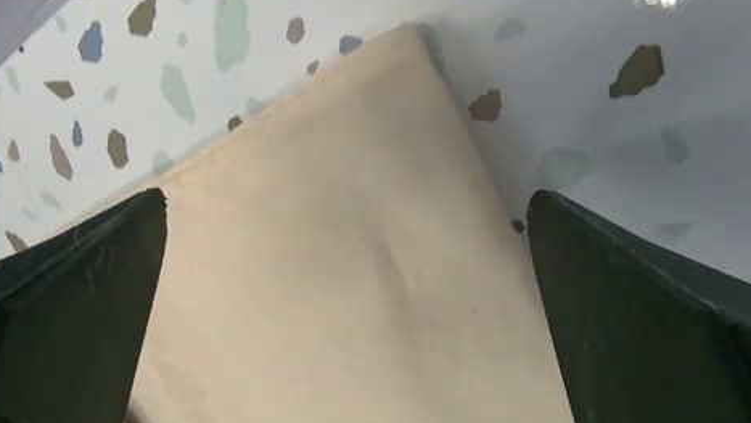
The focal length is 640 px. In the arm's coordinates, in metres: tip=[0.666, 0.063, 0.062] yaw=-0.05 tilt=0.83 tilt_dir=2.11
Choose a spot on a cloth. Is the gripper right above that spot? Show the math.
Cloth: at (348, 349)
Going straight down, the gripper lands at: (420, 166)
Error right in the image ≈ -0.027 m
Error up in the image ≈ -0.069 m
Image right, in the arm's axes = (cos(yaw), sin(yaw)) = (cos(-0.05), sin(-0.05)) = (0.999, -0.050)
Image up, in the arm's axes = (-sin(yaw), cos(yaw)) = (0.050, 0.999)
Move = error right · image right + error up · image up = -0.027 · (0.999, -0.050) + (-0.069) · (0.050, 0.999) = (-0.030, -0.068) m
New position = tip + move = (0.666, 0.063) + (-0.030, -0.068) = (0.636, -0.005) m
Length of the move = √((-0.030)² + (-0.068)²) = 0.074 m
Lined up (within 0.02 m)? 0.074 ≥ 0.02, so no
